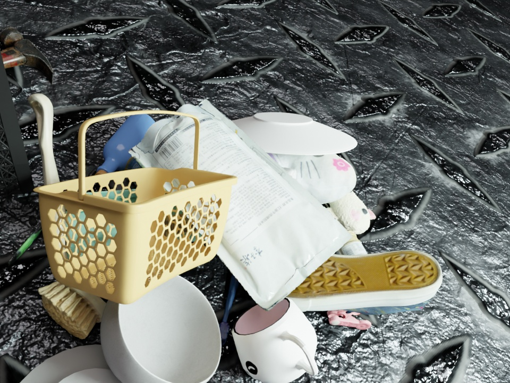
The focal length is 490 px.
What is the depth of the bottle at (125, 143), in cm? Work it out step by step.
Edge pixels: (141, 114), (105, 172)
Real span parallel to the image plane ≈ 9.9 cm
Span in pixels = √((141 - 105)² + (172 - 114)²) = 68 px
Distance = focal length · real span / span in pixels = 490 · 9.9 / 68 = 71.3 cm
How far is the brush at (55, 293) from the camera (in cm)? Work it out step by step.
Edge pixels: (29, 95), (91, 330)
Real span parallel to the image plane ≈ 26.4 cm
Span in pixels = √((91 - 29)² + (330 - 95)²) = 243 px
Distance = focal length · real span / span in pixels = 490 · 26.4 / 243 = 53.2 cm
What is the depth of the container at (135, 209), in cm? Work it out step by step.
Edge pixels: (33, 189), (232, 188)
Real span parallel to the image plane ≈ 20.0 cm
Span in pixels = √((232 - 33)² + (189 - 188)²) = 199 px
Distance = focal length · real span / span in pixels = 490 · 20.0 / 199 = 49.2 cm
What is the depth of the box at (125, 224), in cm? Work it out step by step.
Edge pixels: (50, 224), (222, 224)
Real span parallel to the image plane ≈ 21.7 cm
Span in pixels = 222 - 50 = 172 px
Distance = focal length · real span / span in pixels = 490 · 21.7 / 172 = 61.8 cm
